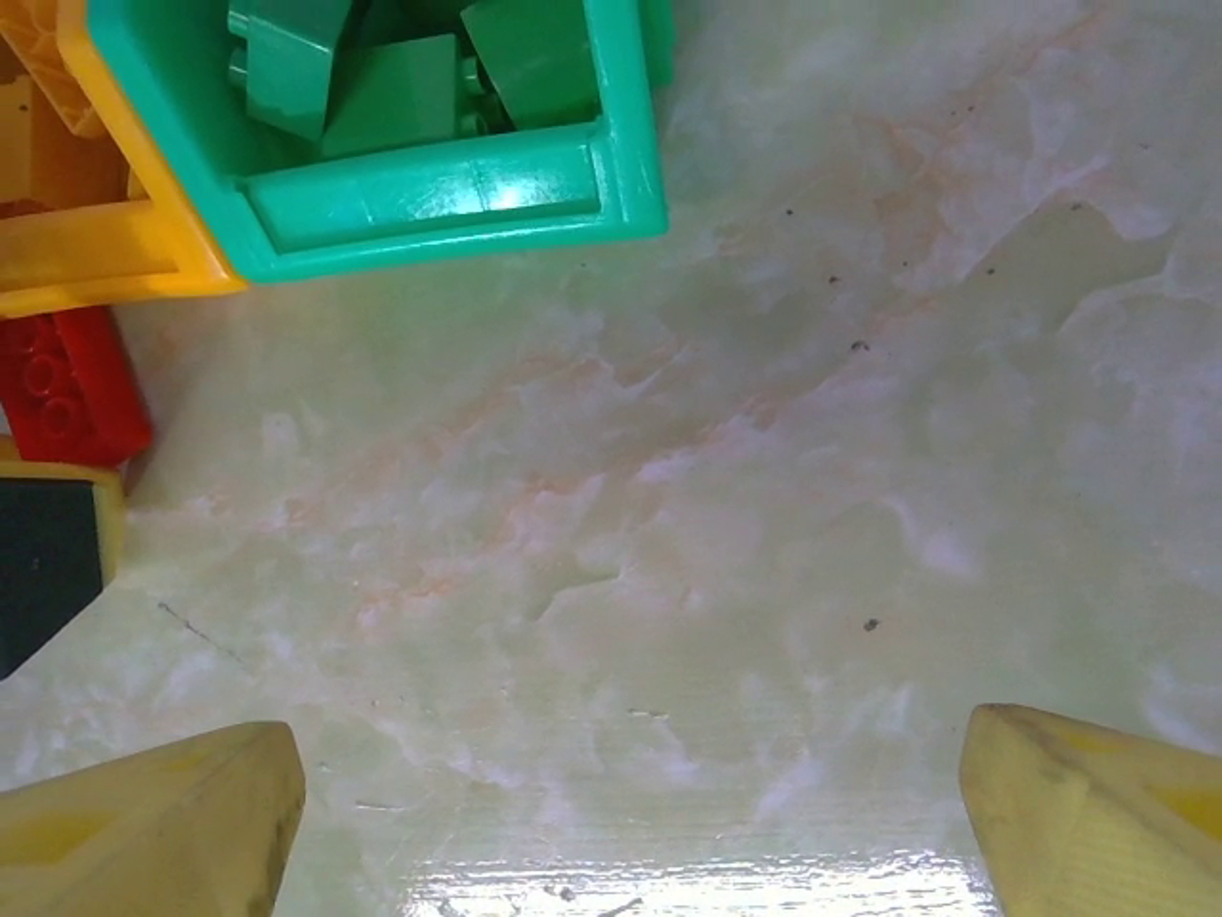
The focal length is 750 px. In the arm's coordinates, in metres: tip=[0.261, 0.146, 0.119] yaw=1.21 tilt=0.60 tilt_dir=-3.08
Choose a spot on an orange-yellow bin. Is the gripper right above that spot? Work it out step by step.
Orange-yellow bin: at (125, 249)
Going straight down, the gripper lands at: (739, 640)
Gap right in the picture: about -0.156 m
Gap up in the picture: about 0.109 m
Picture right, in the arm's axes = (cos(yaw), sin(yaw)) = (cos(1.21), sin(1.21)) = (0.353, 0.936)
Picture up, in the arm's axes = (-sin(yaw), cos(yaw)) = (-0.936, 0.353)
Move = gap right * picture right + gap up * picture up = -0.156 * (0.353, 0.936) + 0.109 * (-0.936, 0.353) = (-0.157, -0.108) m
Target = tip + move = (0.261, 0.146) + (-0.157, -0.108) = (0.104, 0.038) m
Distance to move = sqrt((-0.157)^2 + (-0.108)^2) = 0.191 m
Lined up (within 0.02 m)? 0.191 >= 0.02, so no
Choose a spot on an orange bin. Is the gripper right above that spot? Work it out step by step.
Orange bin: at (79, 243)
Going straight down, the gripper lands at: (739, 640)
Gap right in the picture: about -0.171 m
Gap up in the picture: about 0.112 m
Picture right, in the arm's axes = (cos(yaw), sin(yaw)) = (cos(1.21), sin(1.21)) = (0.353, 0.936)
Picture up, in the arm's axes = (-sin(yaw), cos(yaw)) = (-0.936, 0.353)
Move = gap right * picture right + gap up * picture up = -0.171 * (0.353, 0.936) + 0.112 * (-0.936, 0.353) = (-0.165, -0.121) m
Target = tip + move = (0.261, 0.146) + (-0.165, -0.121) = (0.096, 0.025) m
Distance to move = sqrt((-0.165)^2 + (-0.121)^2) = 0.205 m
Lined up (within 0.02 m)? 0.205 >= 0.02, so no
